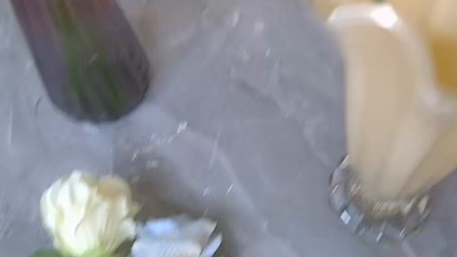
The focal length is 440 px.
Query: In a NumPy image array indexed as img[row, col] with row 0 at the top, is the row index of the purple-brown vase larger than that of the bloom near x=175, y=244?
Result: no
Query: A box must be placed so both the bloom and the cream-white rose near x=87, y=206 are to its left in the image. Which one should it sit just beside, the cream-white rose near x=87, y=206 or the bloom?
Result: the bloom
Query: Counting the bloom and the cream-white rose near x=87, y=206, how many lie further left in the image than the cream-white rose near x=87, y=206: none or one?
Result: none
